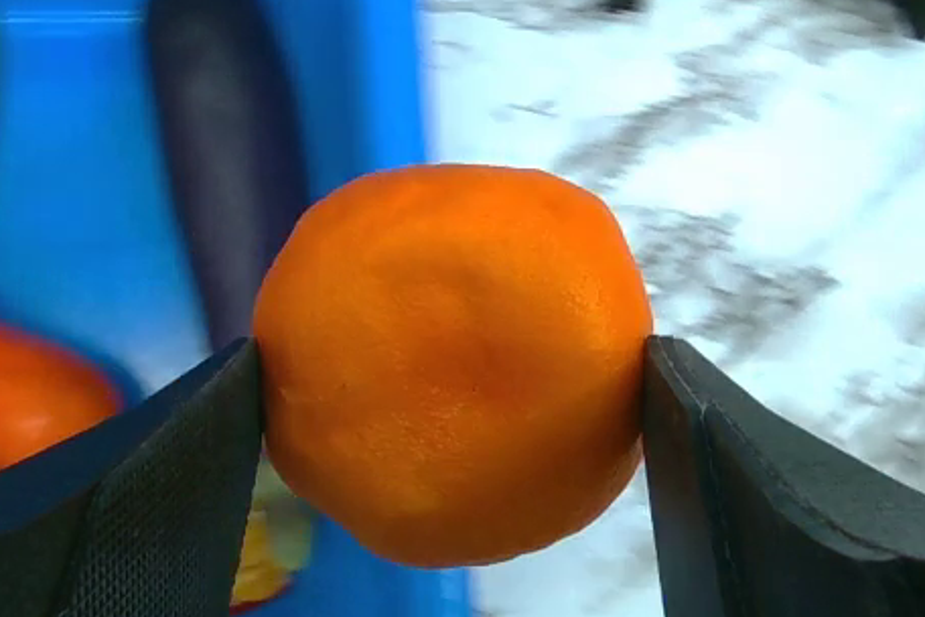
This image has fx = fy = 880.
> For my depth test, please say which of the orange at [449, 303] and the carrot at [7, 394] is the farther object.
The carrot is farther.
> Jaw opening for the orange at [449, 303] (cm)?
Close to 6.0 cm.
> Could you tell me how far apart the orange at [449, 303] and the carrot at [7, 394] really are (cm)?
Close to 18.3 cm.
